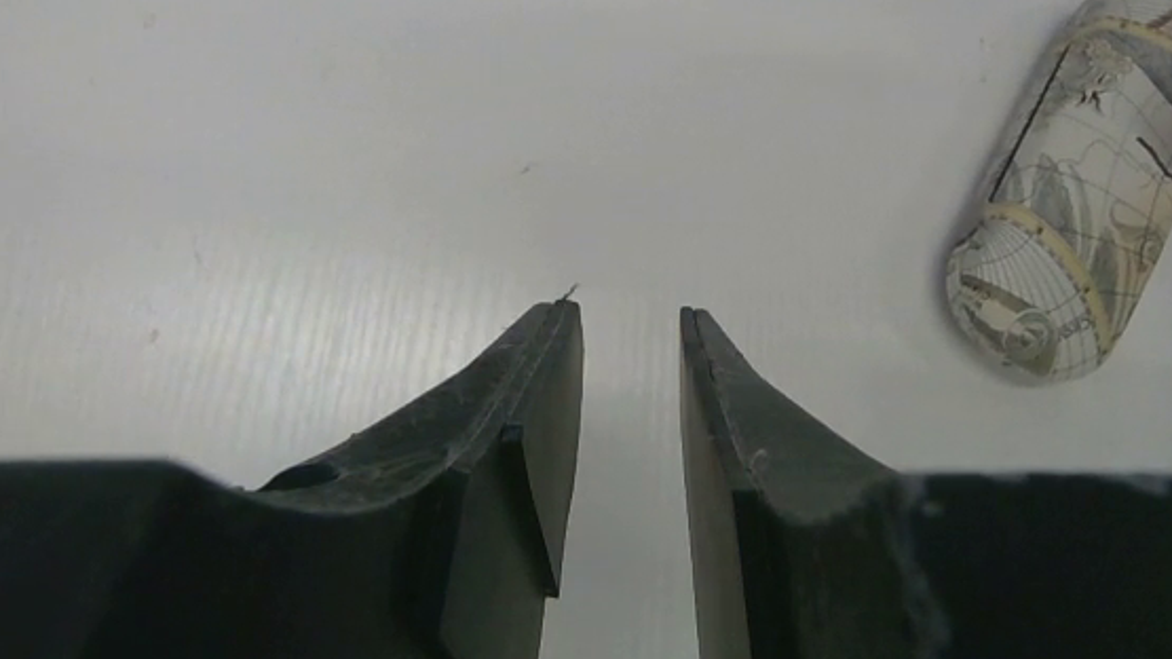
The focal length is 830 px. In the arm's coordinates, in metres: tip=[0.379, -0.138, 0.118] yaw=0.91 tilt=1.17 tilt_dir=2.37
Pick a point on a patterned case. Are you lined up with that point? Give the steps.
Patterned case: pixel (1086, 184)
Going straight down, the gripper lands at: (554, 374)
Offset right in the image: about 0.168 m
Offset up in the image: about 0.062 m
Image right, in the arm's axes = (cos(yaw), sin(yaw)) = (cos(0.91), sin(0.91)) = (0.614, 0.790)
Image up, in the arm's axes = (-sin(yaw), cos(yaw)) = (-0.790, 0.614)
Move = offset right * image right + offset up * image up = 0.168 * (0.614, 0.790) + 0.062 * (-0.790, 0.614) = (0.054, 0.171) m
Goal = tip + move = (0.379, -0.138) + (0.054, 0.171) = (0.433, 0.033) m
Distance to move = sqrt(0.054^2 + 0.171^2) = 0.179 m
Lined up (within 0.02 m)? 0.179 >= 0.02, so no
